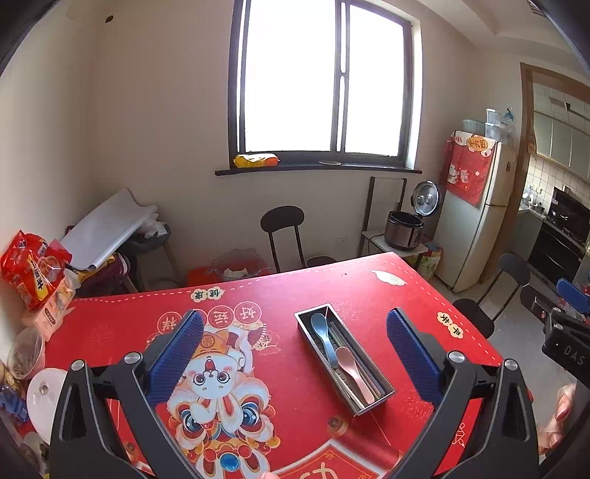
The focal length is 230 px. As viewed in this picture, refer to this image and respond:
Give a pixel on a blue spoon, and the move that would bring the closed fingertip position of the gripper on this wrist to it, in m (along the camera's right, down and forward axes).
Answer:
(319, 327), offset (0.064, 0.162, 0.386)

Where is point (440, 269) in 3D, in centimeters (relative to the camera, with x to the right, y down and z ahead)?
(137.9, 22.7, 179.9)

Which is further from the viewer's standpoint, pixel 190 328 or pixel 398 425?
pixel 398 425

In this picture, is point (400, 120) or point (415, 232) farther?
point (400, 120)

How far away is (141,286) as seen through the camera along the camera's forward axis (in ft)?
3.417

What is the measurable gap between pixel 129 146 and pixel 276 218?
92.9 cm

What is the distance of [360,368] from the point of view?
1.383 feet

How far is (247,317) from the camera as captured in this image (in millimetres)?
566

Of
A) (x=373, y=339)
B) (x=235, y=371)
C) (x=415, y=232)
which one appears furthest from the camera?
(x=415, y=232)

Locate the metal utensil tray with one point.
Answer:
[383, 396]

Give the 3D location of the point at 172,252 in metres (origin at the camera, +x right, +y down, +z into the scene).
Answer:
(-0.734, 0.044, 1.246)

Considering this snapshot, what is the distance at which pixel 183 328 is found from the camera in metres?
0.093

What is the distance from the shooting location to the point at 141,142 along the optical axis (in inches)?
36.85

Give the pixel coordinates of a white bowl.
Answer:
[44,401]

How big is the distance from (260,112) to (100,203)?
3.668ft

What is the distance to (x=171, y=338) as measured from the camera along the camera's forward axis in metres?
0.084

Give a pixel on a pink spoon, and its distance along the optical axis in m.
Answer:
(350,362), 0.435 m

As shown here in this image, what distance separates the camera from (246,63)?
39.00 inches

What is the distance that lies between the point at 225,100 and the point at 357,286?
3.650ft

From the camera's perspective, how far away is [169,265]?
4.082 ft

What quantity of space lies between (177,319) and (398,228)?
1363 mm
